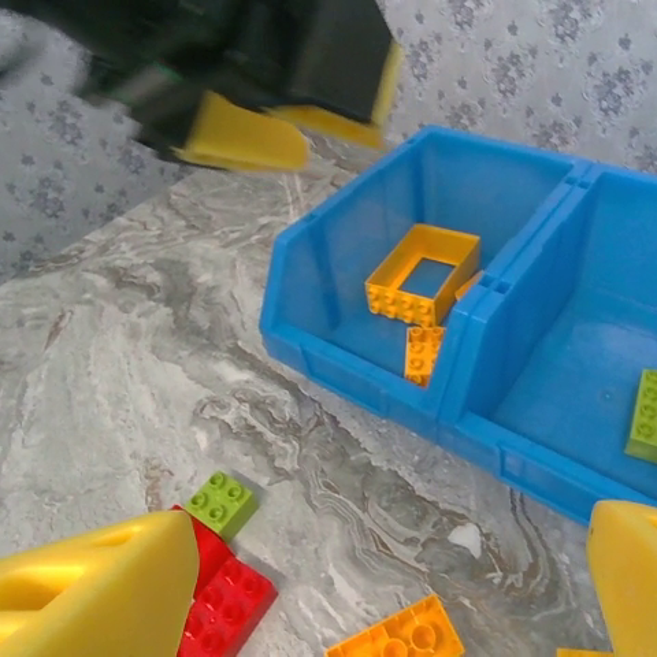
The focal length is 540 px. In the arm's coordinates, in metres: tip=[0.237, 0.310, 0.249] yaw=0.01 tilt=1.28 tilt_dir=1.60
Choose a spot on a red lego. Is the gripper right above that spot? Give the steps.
Red lego: at (238, 596)
Spot straight below the gripper: below the picture
Error right in the picture ~ -0.101 m
Error up in the picture ~ 0.074 m
Picture right, in the arm's axes = (cos(yaw), sin(yaw)) = (cos(0.01), sin(0.01)) = (1.000, 0.010)
Picture up, in the arm's axes = (-sin(yaw), cos(yaw)) = (-0.010, 1.000)
Move = error right * picture right + error up * picture up = -0.101 * (1.000, 0.010) + 0.074 * (-0.010, 1.000) = (-0.102, 0.073) m
Goal = tip + move = (0.237, 0.310) + (-0.102, 0.073) = (0.135, 0.383) m
Distance to move = sqrt((-0.102)**2 + 0.073**2) = 0.125 m
Lined up (within 0.02 m)? 0.125 >= 0.02, so no
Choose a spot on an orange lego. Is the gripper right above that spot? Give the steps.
Orange lego: at (420, 630)
Spot straight below the gripper: below the picture
Error right in the picture ~ -0.002 m
Error up in the picture ~ 0.052 m
Picture right, in the arm's axes = (cos(yaw), sin(yaw)) = (cos(0.01), sin(0.01)) = (1.000, 0.010)
Picture up, in the arm's axes = (-sin(yaw), cos(yaw)) = (-0.010, 1.000)
Move = error right * picture right + error up * picture up = -0.002 * (1.000, 0.010) + 0.052 * (-0.010, 1.000) = (-0.003, 0.052) m
Goal = tip + move = (0.237, 0.310) + (-0.003, 0.052) = (0.234, 0.362) m
Distance to move = sqrt((-0.003)**2 + 0.052**2) = 0.052 m
Lined up (within 0.02 m)? 0.052 >= 0.02, so no
